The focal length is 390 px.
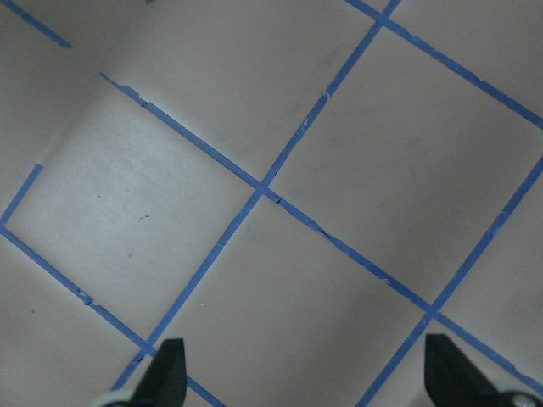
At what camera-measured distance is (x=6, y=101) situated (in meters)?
0.507

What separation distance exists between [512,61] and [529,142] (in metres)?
0.092

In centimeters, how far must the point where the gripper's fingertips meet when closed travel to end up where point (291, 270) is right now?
30.2

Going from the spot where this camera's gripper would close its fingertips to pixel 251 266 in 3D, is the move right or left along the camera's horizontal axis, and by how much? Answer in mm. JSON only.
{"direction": "left", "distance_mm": 37}

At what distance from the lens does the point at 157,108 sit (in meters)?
0.484

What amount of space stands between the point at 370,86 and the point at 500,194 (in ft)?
0.620

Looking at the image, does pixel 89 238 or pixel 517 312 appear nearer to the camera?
pixel 517 312

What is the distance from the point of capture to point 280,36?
468 mm

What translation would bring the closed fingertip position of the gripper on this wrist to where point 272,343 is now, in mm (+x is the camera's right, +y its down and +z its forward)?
(-12, 107, 302)

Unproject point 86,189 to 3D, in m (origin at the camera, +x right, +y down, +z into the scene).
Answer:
(-0.233, -0.018, 0.492)

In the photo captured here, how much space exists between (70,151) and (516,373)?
58.3 centimetres

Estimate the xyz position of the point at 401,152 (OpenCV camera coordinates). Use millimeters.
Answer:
(147, -59, 450)

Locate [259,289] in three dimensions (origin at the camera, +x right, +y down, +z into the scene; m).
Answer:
(-0.017, 0.101, 0.465)

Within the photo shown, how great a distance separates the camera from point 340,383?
1.485ft

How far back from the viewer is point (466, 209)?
44.1cm

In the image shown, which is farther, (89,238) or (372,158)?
(89,238)

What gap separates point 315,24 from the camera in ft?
1.522

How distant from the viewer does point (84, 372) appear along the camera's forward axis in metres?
0.488

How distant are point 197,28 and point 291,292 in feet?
1.109

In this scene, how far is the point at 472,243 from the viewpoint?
0.439m

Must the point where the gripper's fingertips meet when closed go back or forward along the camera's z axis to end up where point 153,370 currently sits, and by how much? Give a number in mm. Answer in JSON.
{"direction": "back", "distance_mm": 39}

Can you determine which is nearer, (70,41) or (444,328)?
(444,328)

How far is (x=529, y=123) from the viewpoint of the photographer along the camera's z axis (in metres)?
0.435

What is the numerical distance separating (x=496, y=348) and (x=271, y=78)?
399 millimetres

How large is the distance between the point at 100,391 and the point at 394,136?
1.540ft
